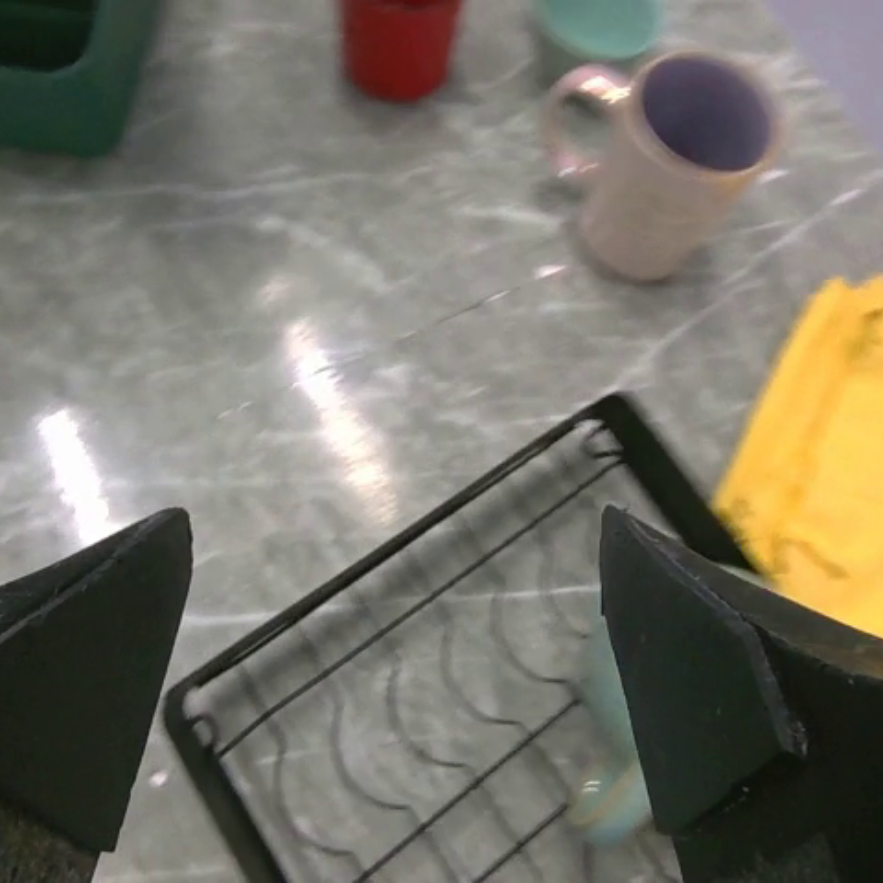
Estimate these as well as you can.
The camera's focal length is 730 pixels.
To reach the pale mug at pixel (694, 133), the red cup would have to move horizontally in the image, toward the right.
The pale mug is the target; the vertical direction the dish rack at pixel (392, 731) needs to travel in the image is up.
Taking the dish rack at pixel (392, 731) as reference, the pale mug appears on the right side in the photo.
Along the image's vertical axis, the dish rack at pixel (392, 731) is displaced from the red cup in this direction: down.
